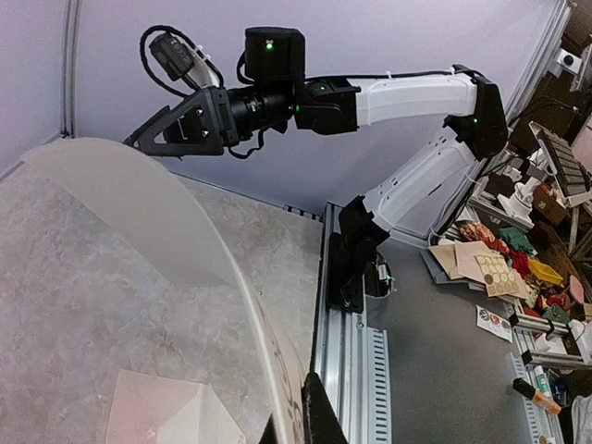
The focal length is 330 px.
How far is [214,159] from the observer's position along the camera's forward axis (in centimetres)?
75.4

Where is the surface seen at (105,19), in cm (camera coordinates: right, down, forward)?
(-43.8, -46.4, 55.9)

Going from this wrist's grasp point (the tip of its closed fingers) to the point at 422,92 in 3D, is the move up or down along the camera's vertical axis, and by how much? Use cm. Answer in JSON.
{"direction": "up", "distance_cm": 21.2}

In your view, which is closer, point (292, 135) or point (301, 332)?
point (301, 332)

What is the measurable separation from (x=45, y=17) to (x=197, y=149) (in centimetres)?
60.3

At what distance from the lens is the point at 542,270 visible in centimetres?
222.5

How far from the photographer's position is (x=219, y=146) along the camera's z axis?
311 mm

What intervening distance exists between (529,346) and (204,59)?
2.881 feet

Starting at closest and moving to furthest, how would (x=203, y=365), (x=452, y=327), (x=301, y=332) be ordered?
1. (x=203, y=365)
2. (x=301, y=332)
3. (x=452, y=327)

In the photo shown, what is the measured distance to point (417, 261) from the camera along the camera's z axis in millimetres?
733

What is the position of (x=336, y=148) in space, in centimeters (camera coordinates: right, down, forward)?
(8.7, -16.4, 70.9)

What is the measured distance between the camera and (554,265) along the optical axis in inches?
98.59

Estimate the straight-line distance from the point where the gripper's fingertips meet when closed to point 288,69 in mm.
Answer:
330

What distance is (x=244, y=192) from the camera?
31.46 inches

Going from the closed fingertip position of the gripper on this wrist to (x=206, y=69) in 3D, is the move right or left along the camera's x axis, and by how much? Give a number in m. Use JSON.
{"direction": "left", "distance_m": 0.098}

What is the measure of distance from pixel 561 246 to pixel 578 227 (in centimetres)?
47.6

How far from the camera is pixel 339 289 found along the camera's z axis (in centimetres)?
57.2

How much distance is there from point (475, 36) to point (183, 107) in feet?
1.91

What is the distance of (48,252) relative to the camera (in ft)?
1.42

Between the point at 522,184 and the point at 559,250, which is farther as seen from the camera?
the point at 559,250

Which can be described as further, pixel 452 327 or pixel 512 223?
pixel 512 223

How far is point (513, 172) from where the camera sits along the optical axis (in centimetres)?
105.9

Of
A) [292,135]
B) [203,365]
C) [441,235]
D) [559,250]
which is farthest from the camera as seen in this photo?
[559,250]

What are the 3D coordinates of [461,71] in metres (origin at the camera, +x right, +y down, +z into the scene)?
(0.234, -0.216, 0.393)

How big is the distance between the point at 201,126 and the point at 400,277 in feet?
1.73

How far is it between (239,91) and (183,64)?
2.72 inches

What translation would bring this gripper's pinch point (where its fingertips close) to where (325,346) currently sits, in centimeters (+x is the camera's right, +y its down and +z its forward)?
(4.3, 14.4, 39.6)
